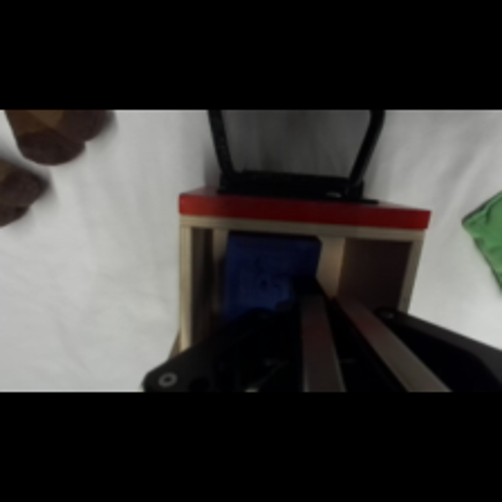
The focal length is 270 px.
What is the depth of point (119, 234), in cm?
21.8
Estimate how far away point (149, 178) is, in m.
0.202
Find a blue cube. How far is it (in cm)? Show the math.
Location: (265, 276)
Edges: (222, 276), (312, 276)
Size in the image = 312 − 222 = 90 px
True size ≈ 5.3 cm
Depth = focal length × true size ÷ size in the image = 270 × 5.3 ÷ 90 = 15.9 cm
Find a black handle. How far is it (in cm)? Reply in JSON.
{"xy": [292, 184], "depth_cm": 15.5}
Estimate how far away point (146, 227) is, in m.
0.216
